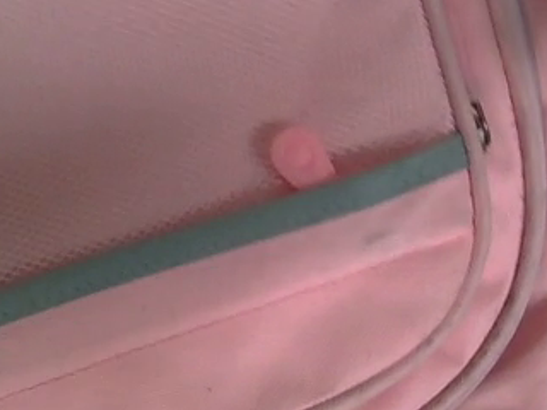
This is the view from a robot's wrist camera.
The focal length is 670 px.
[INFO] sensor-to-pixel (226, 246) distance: 17.4cm
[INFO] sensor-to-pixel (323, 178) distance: 18.2cm
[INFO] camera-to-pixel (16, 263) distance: 16.5cm
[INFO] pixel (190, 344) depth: 17.2cm
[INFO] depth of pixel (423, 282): 18.4cm
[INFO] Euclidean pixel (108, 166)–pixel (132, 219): 1.5cm
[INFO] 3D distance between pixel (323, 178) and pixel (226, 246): 3.2cm
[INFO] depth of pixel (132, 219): 17.2cm
